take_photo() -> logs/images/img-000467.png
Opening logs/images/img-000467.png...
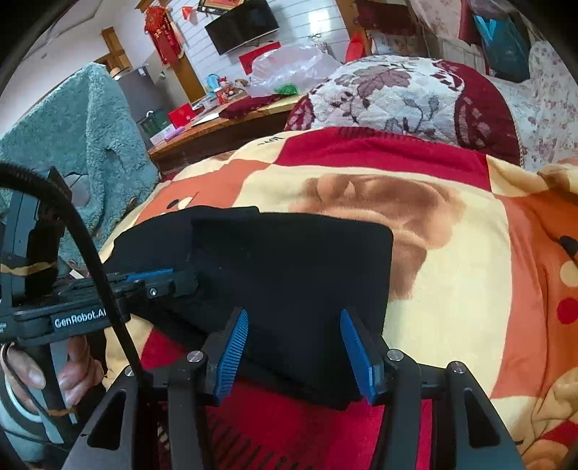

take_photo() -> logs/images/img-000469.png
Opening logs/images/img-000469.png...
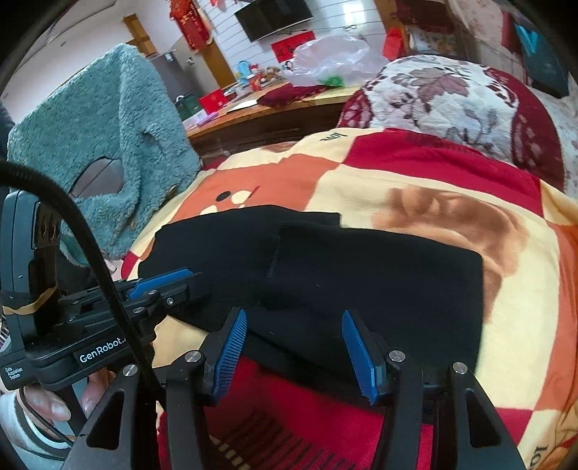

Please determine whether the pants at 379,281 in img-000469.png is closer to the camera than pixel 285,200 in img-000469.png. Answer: Yes
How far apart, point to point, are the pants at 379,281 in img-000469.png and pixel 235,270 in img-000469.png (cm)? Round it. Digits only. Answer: 13
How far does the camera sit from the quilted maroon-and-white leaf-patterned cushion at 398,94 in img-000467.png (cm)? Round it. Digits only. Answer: 30
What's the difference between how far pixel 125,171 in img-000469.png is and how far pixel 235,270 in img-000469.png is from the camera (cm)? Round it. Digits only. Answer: 15
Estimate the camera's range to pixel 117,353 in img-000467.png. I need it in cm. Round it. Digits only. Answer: 18
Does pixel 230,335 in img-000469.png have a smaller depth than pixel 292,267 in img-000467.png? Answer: Yes
